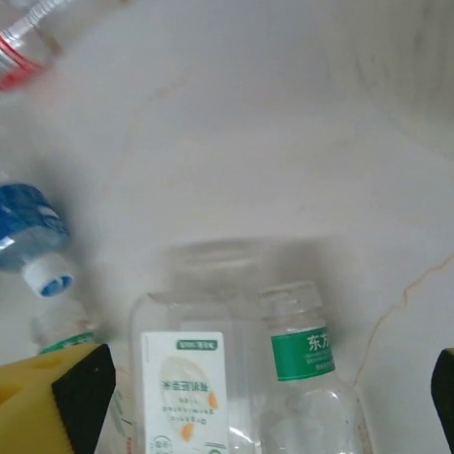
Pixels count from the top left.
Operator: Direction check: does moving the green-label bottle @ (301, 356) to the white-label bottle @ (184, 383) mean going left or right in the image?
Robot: left
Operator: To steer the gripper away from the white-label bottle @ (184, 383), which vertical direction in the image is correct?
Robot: up
